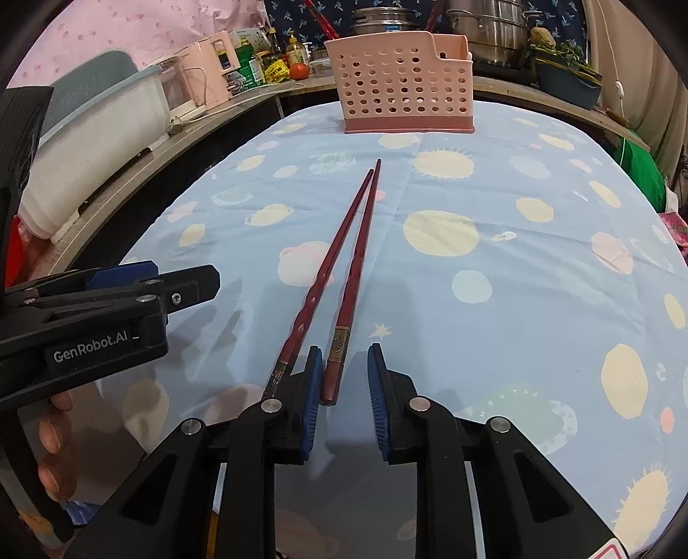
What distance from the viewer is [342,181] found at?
0.24 meters

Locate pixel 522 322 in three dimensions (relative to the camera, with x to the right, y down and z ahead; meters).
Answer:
(0.096, 0.018, 0.121)

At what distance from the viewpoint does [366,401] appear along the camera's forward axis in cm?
11.4

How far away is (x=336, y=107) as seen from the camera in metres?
0.47

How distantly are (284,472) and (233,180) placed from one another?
1.063ft

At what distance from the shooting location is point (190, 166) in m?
0.52

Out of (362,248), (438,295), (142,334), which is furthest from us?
(362,248)

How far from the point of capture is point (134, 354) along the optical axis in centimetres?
6.2

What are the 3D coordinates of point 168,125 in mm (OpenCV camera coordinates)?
(-379, -350, 395)

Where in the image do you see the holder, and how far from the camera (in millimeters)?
(404, 97), 272 millimeters

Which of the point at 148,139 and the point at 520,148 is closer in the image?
the point at 520,148

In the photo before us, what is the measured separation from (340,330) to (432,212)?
0.12 metres

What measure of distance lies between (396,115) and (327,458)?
0.37 meters

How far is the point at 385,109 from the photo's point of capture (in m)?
0.29

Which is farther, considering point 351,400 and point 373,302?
point 373,302

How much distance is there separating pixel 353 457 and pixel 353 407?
2.4cm

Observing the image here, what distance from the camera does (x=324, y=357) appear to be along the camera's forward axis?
0.13m

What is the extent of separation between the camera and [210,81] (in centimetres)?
51.3
